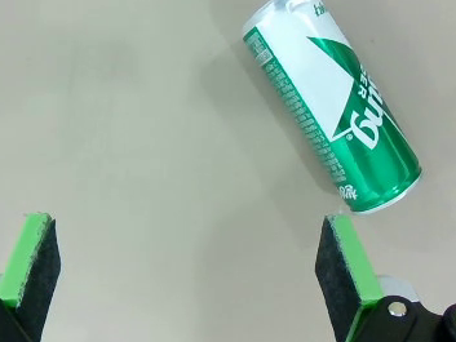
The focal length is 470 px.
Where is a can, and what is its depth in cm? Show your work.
Location: (292, 35)
Opposite edges: (271, 0), (396, 201)
Size in pixels = √((396 - 271)² + (201 - 0)²) = 237 px
Real size ≈ 13.7 cm
Distance = focal length · real size / size in pixels = 470 · 13.7 / 237 = 27.2 cm
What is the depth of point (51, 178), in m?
0.305
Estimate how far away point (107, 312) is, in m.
0.299
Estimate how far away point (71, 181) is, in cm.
30.4
